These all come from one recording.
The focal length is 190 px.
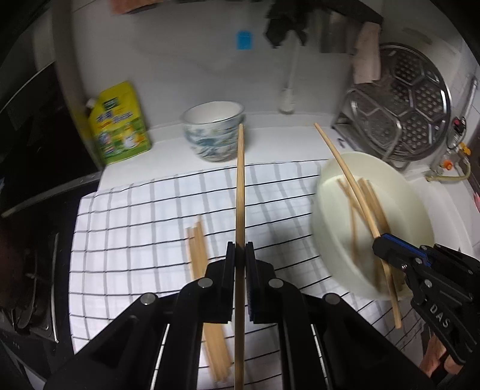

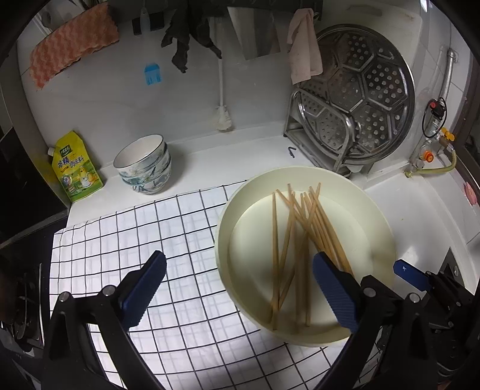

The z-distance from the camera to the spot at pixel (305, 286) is 9.5 in.
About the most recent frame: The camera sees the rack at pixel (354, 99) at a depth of 10.6 in.
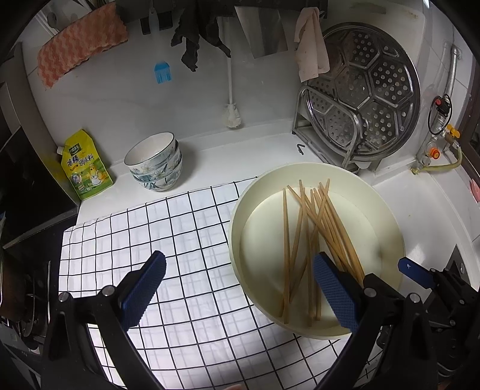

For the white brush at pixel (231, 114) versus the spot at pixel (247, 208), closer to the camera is the spot at pixel (247, 208).
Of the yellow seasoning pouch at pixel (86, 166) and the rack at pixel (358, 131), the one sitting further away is the yellow seasoning pouch.
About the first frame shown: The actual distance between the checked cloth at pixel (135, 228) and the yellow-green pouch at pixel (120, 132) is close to 9.1 in.
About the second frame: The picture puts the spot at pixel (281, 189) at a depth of 13.6 in.
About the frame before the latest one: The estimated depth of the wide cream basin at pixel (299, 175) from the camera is 13.0 in.
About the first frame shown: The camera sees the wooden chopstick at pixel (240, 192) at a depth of 5.8 in.
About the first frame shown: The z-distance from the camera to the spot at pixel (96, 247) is 9.5 in.
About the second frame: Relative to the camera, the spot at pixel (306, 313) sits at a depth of 8.5 in.
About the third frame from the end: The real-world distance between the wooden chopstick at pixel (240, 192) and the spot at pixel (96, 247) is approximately 11.1 in.
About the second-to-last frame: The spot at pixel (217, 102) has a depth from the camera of 15.7 in.
